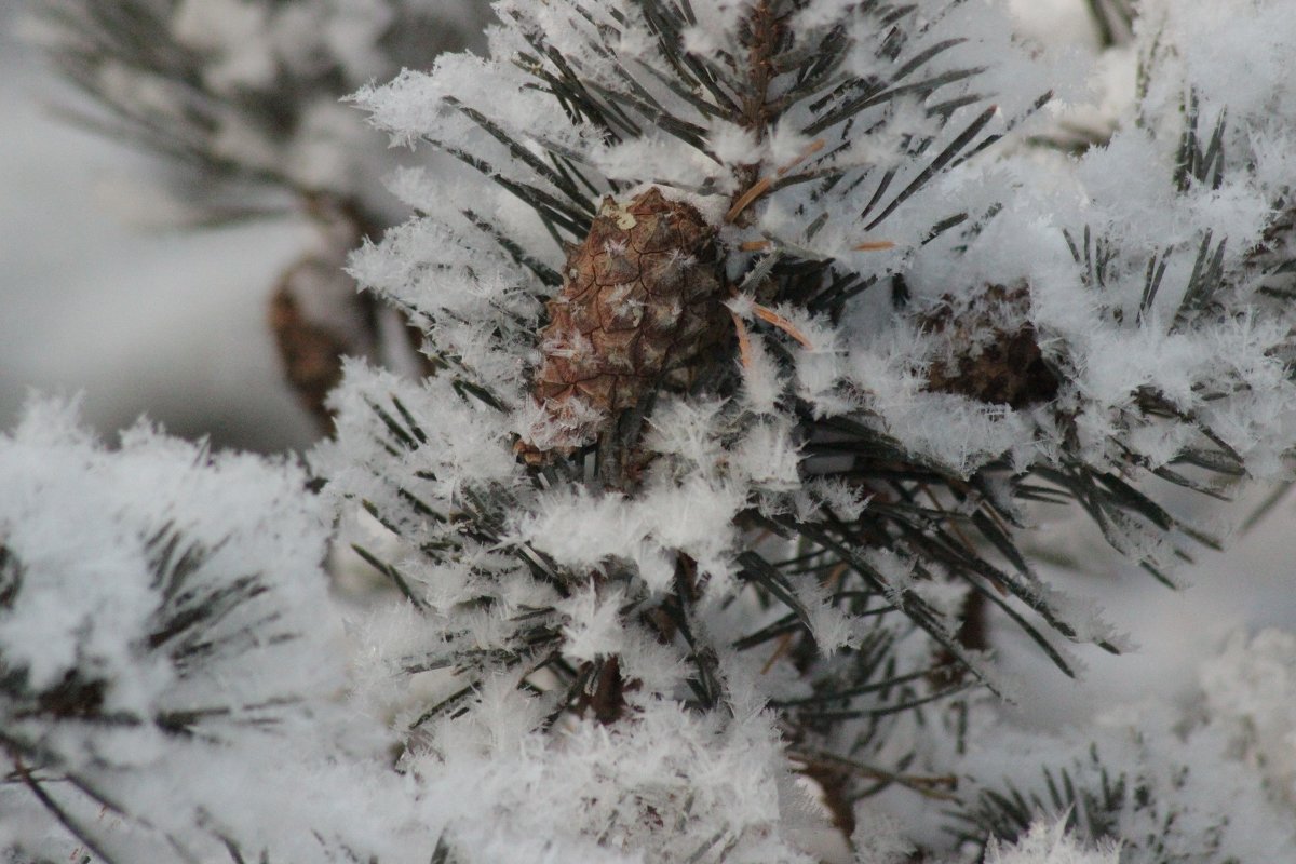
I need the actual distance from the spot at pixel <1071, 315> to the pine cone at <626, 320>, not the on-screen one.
approximately 6.7 centimetres

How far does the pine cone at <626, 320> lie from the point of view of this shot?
approximately 20.9 centimetres

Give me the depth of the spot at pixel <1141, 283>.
approximately 22.2 centimetres

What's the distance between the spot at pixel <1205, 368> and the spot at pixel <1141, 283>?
approximately 1.7 centimetres

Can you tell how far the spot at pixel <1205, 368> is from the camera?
approximately 21.3 centimetres

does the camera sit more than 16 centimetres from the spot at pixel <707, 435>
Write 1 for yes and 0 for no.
1

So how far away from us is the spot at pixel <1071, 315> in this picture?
approximately 21.5 centimetres

